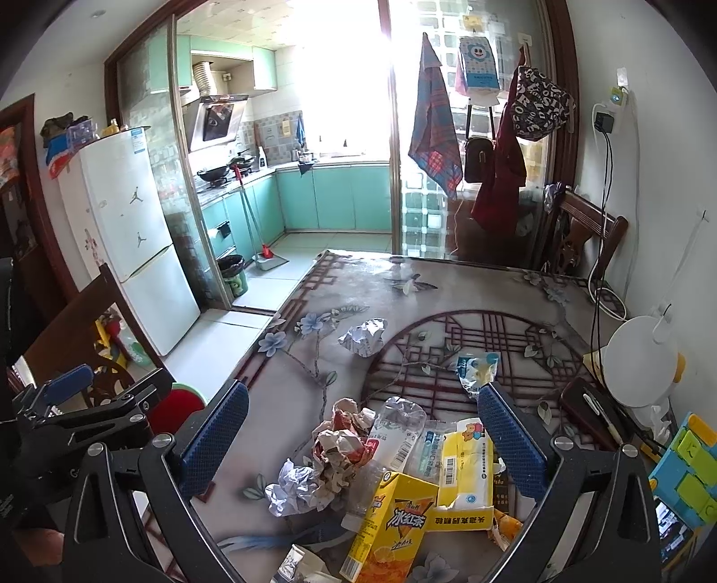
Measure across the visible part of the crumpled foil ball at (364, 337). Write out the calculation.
Actual size: about 5.7 cm
Opposite edges: (359, 324), (373, 355)
Size in the image = sqrt((373 - 359)^2 + (355 - 324)^2) = 34 px
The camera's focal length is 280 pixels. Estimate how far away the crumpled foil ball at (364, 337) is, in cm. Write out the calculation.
Depth = focal length * actual size / size in the image = 280 * 5.7 / 34 = 46.9 cm
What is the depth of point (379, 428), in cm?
29.9
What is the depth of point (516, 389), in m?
0.382
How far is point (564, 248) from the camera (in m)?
0.803
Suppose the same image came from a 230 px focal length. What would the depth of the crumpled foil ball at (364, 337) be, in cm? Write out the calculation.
Depth = focal length * actual size / size in the image = 230 * 5.7 / 34 = 38.6 cm
